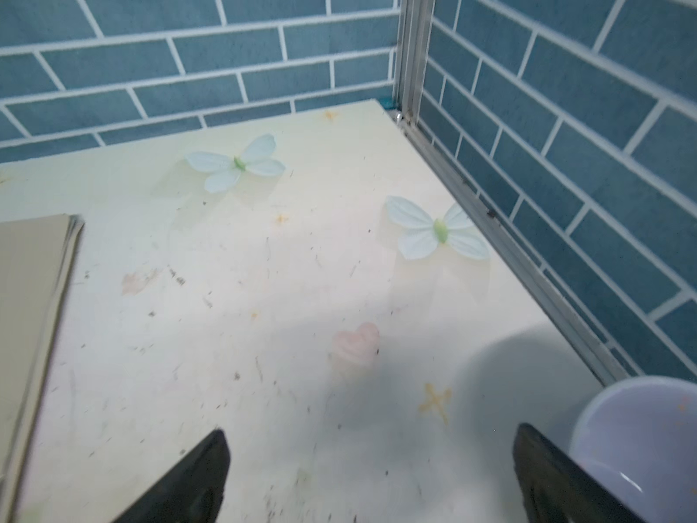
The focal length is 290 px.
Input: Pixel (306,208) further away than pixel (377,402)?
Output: yes
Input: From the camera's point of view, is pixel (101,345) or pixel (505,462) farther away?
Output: pixel (101,345)
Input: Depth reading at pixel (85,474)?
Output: 178 mm
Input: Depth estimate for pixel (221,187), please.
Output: 332 mm
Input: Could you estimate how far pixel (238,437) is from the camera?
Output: 186 mm
